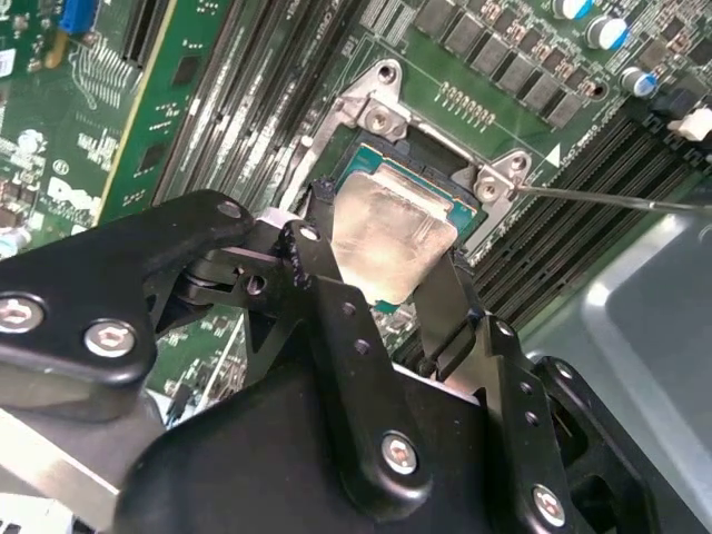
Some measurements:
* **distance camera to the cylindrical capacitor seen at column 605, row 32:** 125 millimeters
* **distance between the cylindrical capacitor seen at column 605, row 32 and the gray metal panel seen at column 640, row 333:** 103 millimeters
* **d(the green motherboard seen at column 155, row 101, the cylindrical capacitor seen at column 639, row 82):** 142 millimeters
